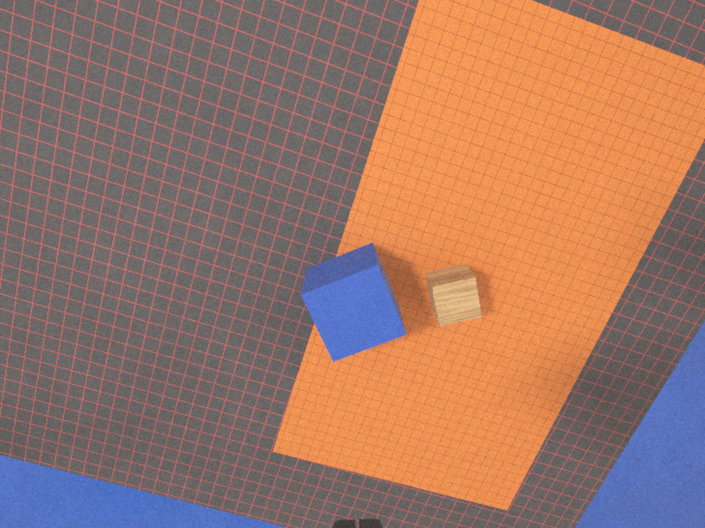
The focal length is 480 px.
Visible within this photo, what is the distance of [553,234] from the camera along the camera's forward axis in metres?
0.34

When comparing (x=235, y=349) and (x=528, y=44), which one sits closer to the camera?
(x=528, y=44)

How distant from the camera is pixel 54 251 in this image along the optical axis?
13.18 inches

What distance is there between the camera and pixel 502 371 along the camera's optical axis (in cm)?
36.9

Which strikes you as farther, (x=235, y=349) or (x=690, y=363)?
(x=690, y=363)

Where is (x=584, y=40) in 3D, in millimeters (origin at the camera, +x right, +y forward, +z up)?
(144, 296, 139)

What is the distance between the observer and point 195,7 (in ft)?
0.94

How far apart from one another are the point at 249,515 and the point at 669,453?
131.9cm

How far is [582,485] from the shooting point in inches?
15.93

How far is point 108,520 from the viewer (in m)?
1.33

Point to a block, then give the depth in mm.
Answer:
[353, 303], 295 mm

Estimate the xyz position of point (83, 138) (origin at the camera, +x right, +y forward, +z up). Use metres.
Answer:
(-0.175, 0.311, 0.082)

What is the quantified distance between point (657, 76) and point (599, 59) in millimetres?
39

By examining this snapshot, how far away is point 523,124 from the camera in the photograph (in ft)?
1.02

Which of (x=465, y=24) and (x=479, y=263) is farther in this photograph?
(x=479, y=263)

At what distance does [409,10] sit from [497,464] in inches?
13.74

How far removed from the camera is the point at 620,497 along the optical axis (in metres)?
1.33

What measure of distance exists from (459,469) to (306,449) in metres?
0.13
